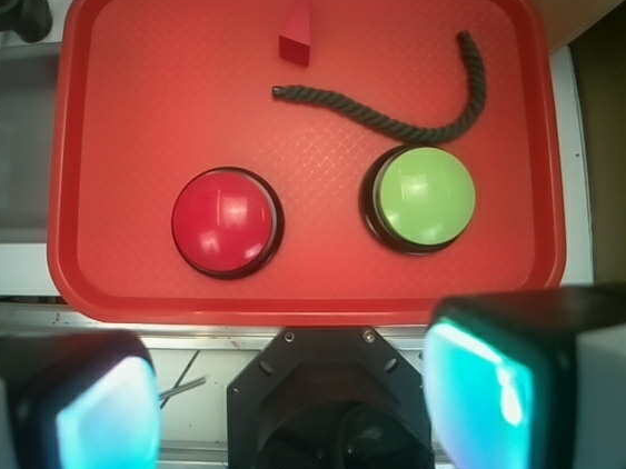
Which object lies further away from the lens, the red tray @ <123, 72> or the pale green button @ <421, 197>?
the red tray
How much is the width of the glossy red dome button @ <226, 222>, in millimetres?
81 millimetres
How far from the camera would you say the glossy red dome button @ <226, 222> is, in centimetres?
26.0 centimetres
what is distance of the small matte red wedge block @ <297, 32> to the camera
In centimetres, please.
28.1 centimetres
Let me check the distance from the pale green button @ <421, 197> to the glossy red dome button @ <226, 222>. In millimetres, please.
140 millimetres
